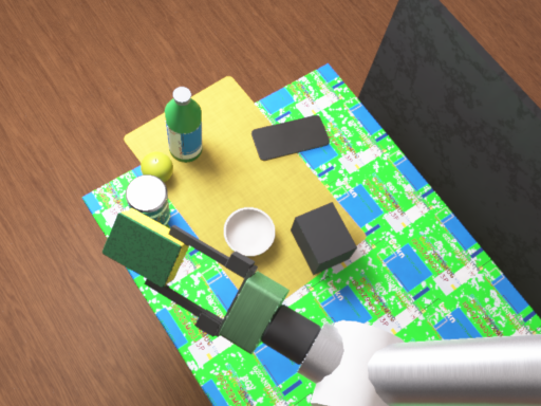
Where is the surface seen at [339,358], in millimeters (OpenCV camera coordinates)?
(84, 189, 725)

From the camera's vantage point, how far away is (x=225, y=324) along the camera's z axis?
76.2 cm

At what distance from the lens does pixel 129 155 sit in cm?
197.6

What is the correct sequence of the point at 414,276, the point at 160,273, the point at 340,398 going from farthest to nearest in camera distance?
the point at 414,276, the point at 160,273, the point at 340,398

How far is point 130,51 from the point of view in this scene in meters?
2.135

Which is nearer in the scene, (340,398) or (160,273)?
(340,398)

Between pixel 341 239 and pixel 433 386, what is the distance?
466 millimetres

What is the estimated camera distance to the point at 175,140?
113.6cm

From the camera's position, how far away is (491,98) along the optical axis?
1238 mm

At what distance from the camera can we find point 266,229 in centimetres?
116.5

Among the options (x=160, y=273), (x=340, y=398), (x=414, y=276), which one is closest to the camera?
(x=340, y=398)

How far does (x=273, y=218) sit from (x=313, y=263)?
0.131 meters

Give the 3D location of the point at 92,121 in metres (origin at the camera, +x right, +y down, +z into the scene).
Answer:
(-0.596, -0.274, 2.013)

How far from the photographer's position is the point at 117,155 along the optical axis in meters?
1.972

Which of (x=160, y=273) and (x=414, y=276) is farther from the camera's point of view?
(x=414, y=276)

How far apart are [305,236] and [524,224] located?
0.568 metres

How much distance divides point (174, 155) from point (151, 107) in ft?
2.984

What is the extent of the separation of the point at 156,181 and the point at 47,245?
910 millimetres

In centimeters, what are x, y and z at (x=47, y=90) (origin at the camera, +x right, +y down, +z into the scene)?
(-75.7, -38.1, 204.1)

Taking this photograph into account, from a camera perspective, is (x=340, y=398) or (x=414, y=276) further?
(x=414, y=276)

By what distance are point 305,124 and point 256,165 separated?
0.469 ft

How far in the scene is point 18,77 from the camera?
2.049m

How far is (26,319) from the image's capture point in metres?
1.740
